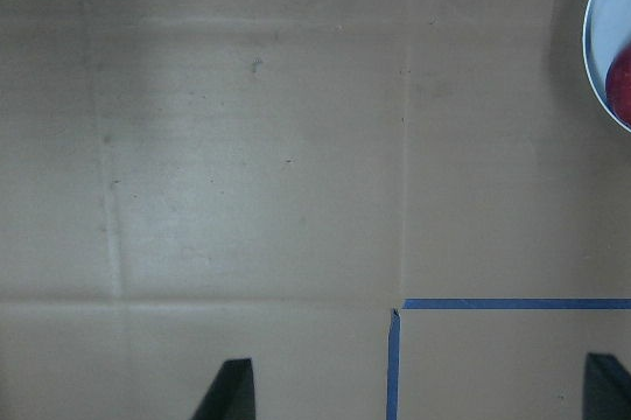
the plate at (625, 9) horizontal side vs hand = right
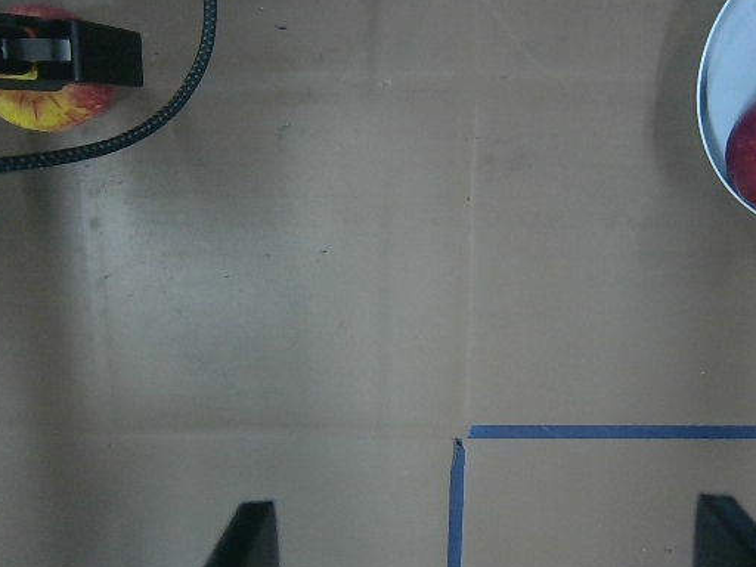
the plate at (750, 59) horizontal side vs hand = right
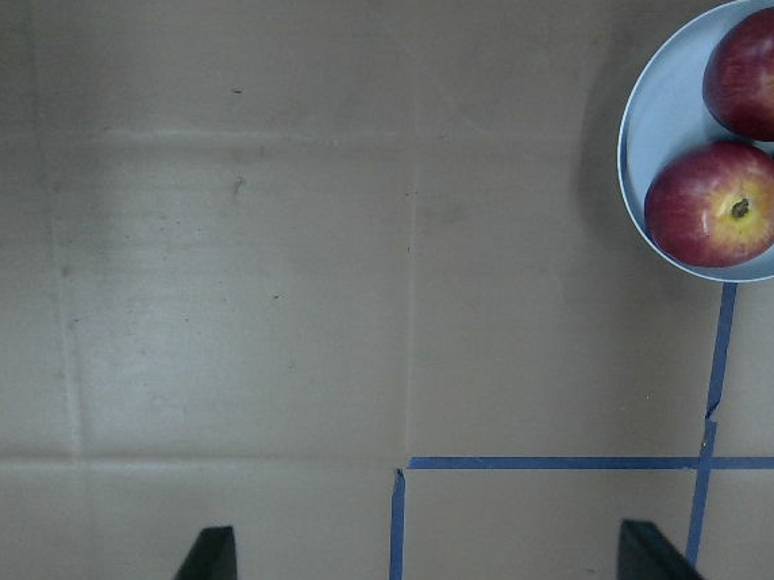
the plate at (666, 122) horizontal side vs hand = right
